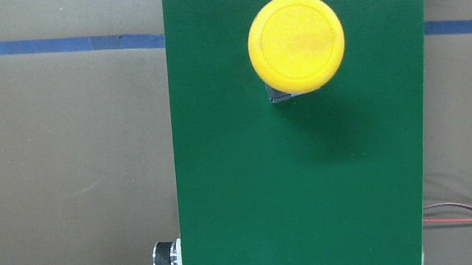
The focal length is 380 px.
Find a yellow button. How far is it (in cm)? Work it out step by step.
Location: (297, 42)
Edges: (248, 43), (344, 43)
Span in pixels = 344 - 248 = 96 px
True span ~ 3.7 cm
Distance = focal length * true span / span in pixels = 380 * 3.7 / 96 = 14.6 cm
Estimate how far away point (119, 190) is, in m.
0.30
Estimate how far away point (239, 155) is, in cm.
22.7
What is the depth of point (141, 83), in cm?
29.4
